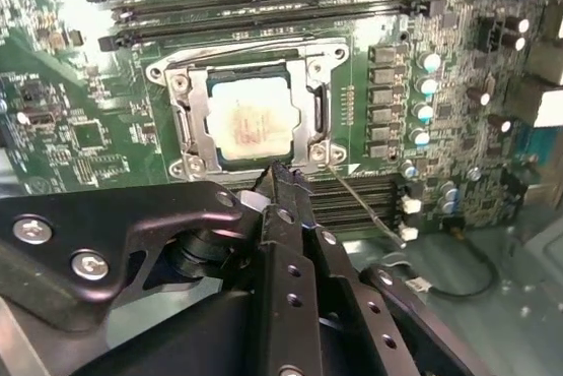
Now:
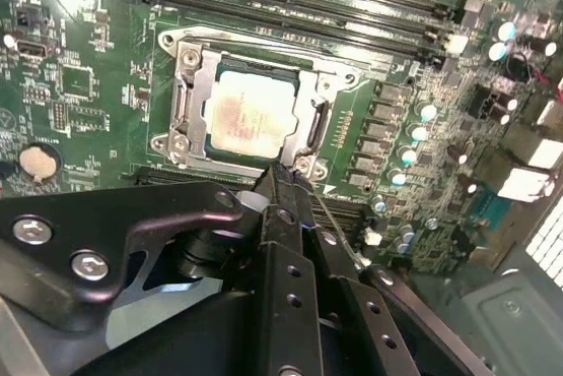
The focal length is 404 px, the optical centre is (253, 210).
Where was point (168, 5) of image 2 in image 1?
[146, 41]
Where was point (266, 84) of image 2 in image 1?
[257, 85]
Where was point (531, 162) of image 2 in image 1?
[562, 80]
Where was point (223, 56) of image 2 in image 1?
[209, 71]
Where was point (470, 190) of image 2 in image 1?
[504, 129]
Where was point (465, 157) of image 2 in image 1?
[487, 96]
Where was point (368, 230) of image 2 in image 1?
[405, 198]
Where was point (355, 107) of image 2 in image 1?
[354, 80]
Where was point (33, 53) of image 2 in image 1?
[44, 121]
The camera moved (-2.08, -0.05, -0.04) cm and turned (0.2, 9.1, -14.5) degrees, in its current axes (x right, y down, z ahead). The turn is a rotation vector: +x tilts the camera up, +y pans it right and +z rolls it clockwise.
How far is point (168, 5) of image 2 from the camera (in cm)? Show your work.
In image 1: (146, 41)
Lens distortion: small
Without the rotation = (146, 41) rotated by (-0.2, -9.1, 14.5) degrees = (124, 4)
Disparity in x = 124 − 168 = -44 px
Pixels from centre = 124 − 253 = -129 px
Depth = (focal length × move right − pixels from centre × move ahead) / disparity = (404 × (-2.08) − (-129) × (-0.04)) / (-44) = (-840.32 − 5.16) / (-44) = -845.48 / (-44) = 19.2 cm
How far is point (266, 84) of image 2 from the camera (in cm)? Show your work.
In image 1: (257, 85)
Lens distortion: small
Without the rotation = (257, 85) rotated by (-0.2, -9.1, 14.5) degrees = (224, 83)
Disparity in x = 224 − 266 = -42 px
Pixels from centre = 224 − 253 = -29 px
Depth = (focal length × move right − pixels from centre × move ahead) / disparity = (404 × (-2.08) − (-29) × (-0.04)) / (-42) = (-840.32 − 1.16) / (-42) = -841.48 / (-42) = 20.0 cm
